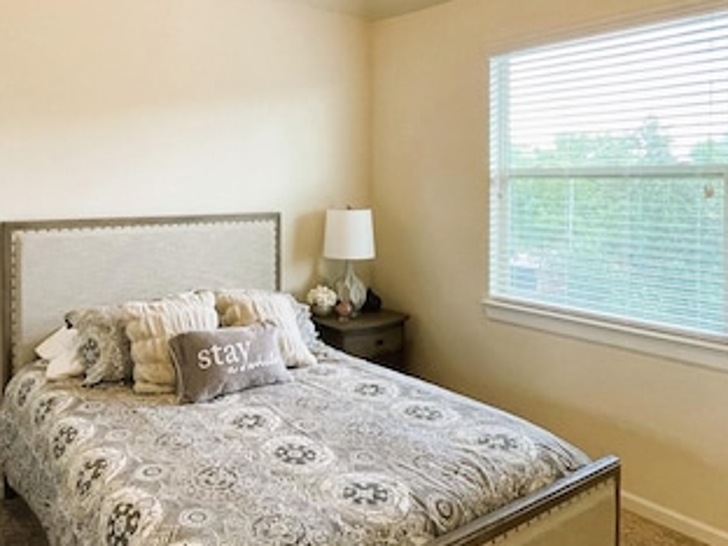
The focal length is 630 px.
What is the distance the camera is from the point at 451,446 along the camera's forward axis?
84.5 inches

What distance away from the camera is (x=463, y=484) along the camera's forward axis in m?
1.95

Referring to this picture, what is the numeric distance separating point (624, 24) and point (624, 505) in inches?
84.8

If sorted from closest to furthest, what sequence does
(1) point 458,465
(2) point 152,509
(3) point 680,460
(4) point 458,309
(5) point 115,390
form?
(2) point 152,509 < (1) point 458,465 < (5) point 115,390 < (3) point 680,460 < (4) point 458,309

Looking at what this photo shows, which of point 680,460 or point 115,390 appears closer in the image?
point 115,390

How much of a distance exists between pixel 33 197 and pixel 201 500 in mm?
1777

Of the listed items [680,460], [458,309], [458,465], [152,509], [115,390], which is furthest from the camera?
[458,309]

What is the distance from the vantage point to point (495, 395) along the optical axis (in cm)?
360

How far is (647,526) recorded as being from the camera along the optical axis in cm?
308

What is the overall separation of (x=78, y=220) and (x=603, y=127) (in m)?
2.50

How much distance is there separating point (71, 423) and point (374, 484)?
109 centimetres

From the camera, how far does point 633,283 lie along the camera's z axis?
9.95ft

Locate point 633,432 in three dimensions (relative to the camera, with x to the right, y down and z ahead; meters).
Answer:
(1.16, 0.68, 3.12)

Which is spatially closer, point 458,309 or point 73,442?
point 73,442

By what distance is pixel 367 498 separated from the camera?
1809 mm

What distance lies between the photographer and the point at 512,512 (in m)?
1.90

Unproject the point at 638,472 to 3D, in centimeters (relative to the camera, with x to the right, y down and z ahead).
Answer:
(118, 85, 314)

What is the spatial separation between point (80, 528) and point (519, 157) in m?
2.61

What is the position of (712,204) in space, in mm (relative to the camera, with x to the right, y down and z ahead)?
(1377, -304, 2765)

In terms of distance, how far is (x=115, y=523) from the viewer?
1.68 metres

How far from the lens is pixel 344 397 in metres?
2.54

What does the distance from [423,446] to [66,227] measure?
1873 millimetres

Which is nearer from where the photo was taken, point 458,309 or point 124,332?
point 124,332
